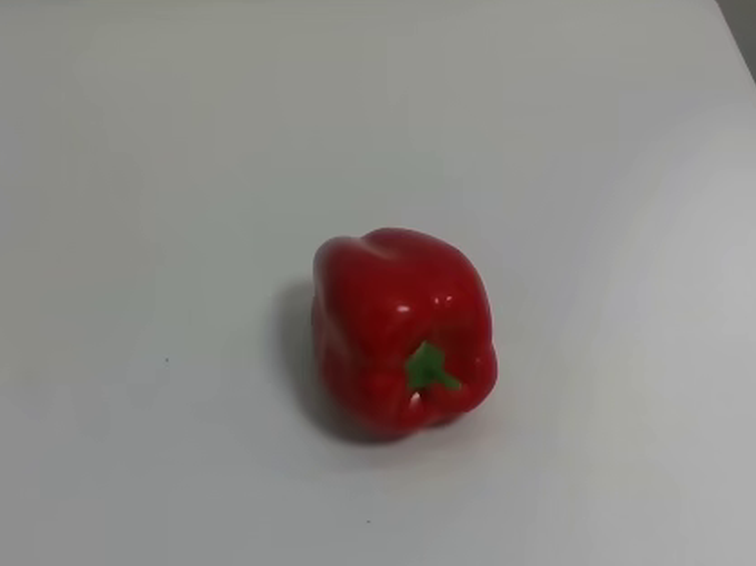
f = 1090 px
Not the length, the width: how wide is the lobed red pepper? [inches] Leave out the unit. 2.9
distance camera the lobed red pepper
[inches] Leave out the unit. 16.3
